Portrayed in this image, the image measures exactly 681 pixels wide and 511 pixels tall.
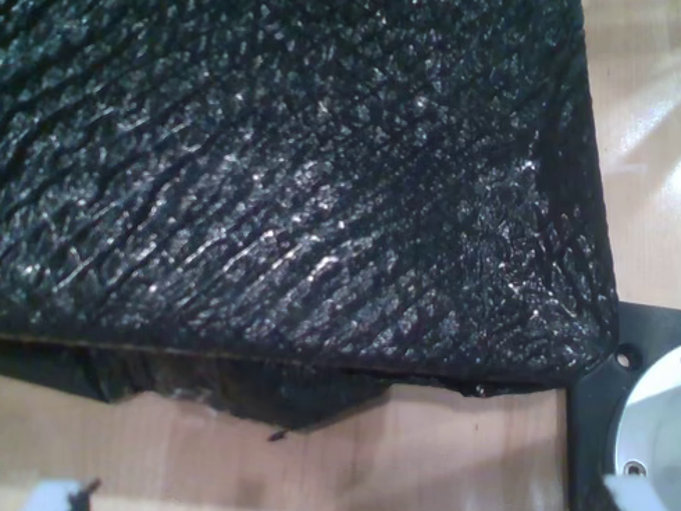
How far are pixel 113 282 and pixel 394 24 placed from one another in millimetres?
134

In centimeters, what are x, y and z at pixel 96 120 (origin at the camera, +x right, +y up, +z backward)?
(-7.3, 4.1, -25.8)

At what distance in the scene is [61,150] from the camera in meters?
0.252

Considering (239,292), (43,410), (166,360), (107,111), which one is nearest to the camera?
(239,292)

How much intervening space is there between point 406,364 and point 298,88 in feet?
0.320

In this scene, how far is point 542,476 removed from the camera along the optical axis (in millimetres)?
325

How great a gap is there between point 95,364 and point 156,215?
78mm

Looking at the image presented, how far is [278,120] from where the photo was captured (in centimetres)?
26.7

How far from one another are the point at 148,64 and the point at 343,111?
63 mm

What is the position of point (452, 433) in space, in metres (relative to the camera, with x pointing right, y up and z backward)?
(0.043, -0.069, -0.327)

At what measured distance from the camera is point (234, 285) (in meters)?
0.239

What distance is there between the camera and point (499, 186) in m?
0.266

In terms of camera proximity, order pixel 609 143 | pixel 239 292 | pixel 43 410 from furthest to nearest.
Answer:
pixel 609 143 > pixel 43 410 > pixel 239 292

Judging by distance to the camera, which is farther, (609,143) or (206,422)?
(609,143)

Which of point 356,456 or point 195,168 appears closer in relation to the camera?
point 195,168

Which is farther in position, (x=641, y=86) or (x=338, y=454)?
(x=641, y=86)

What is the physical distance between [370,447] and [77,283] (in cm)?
13.6

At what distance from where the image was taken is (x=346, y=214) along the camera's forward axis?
0.831ft

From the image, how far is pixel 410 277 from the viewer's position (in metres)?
0.247

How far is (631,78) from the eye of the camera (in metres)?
0.416

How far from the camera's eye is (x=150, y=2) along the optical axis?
0.935 ft

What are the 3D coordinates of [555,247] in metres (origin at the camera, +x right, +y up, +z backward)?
(0.066, 0.002, -0.259)

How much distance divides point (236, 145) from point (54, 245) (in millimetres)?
61
